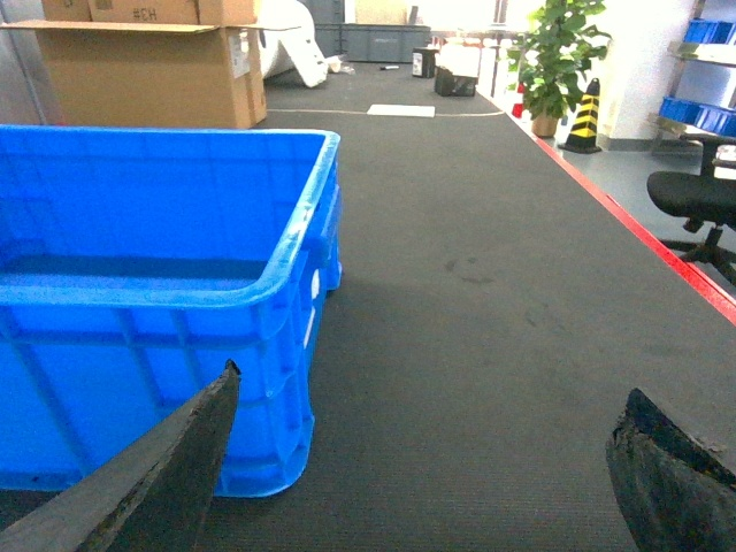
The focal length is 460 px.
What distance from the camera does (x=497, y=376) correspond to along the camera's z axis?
0.44 m

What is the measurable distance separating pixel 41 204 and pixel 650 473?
0.65 metres

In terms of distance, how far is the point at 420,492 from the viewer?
13.15 inches

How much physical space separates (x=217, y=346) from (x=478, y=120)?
1321 millimetres

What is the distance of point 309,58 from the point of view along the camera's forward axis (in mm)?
1818

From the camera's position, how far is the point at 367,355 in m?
0.46

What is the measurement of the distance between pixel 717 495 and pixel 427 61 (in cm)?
241.0

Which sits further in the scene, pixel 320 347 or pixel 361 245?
pixel 361 245

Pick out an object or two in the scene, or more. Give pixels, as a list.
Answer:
- yellow-and-black cone (583,114)
- office chair (695,207)
- potted plant (558,59)

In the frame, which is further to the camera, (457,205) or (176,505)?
(457,205)

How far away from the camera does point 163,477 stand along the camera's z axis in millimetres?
71

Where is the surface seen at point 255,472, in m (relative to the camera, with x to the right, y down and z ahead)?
(-0.080, 0.125, 0.309)

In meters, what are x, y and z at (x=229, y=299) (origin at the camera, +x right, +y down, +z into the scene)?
(-0.072, 0.006, 0.229)

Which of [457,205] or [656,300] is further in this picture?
[457,205]

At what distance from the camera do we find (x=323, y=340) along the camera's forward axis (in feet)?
1.58

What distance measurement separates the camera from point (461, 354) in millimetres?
466

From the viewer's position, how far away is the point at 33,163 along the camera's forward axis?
51.7 centimetres

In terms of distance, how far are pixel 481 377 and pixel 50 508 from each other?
40.6cm
